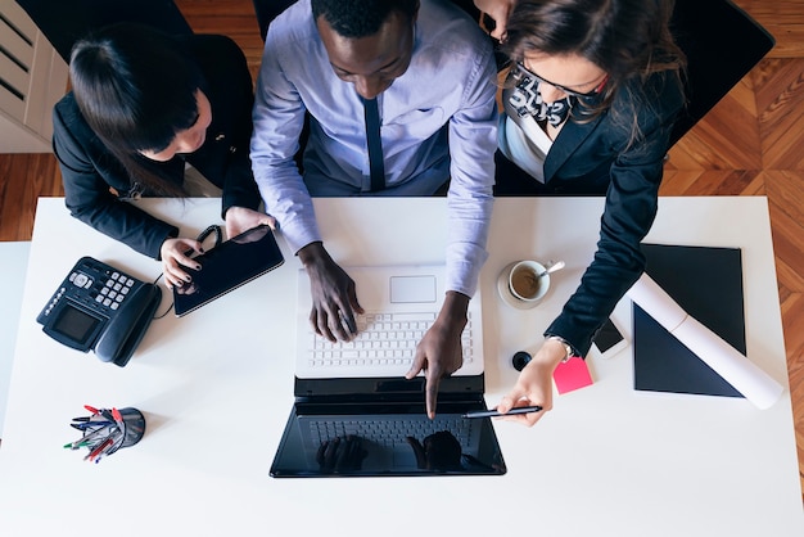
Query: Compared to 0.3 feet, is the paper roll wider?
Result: nope
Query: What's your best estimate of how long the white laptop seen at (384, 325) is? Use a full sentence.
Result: The estimated length of the white laptop seen at (384, 325) is 1.1 feet.
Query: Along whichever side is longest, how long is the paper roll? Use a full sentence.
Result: The estimate for the length of the paper roll is 1.1 feet.
